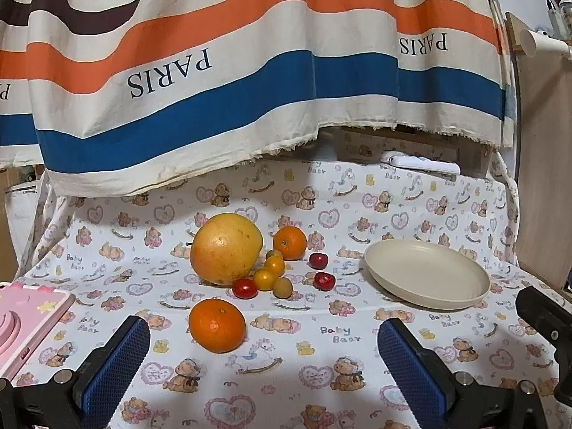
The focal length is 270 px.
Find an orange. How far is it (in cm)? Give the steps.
Position in the image: (290, 242)
Edge pixels: (278, 230), (302, 255)
Span in the image = √((302 − 278)² + (255 − 230)²) = 35 px
Actual span ≈ 5.1 cm
Depth = focal length × actual span / span in the image = 270 × 5.1 / 35 = 39.3 cm
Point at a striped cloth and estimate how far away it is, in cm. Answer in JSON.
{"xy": [219, 69], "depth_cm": 30.2}
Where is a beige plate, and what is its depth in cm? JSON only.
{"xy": [427, 274], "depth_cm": 34.1}
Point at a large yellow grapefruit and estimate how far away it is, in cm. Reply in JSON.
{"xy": [226, 247], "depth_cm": 29.3}
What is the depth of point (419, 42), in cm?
33.4
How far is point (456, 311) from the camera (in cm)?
26.1
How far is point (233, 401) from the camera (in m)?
0.173
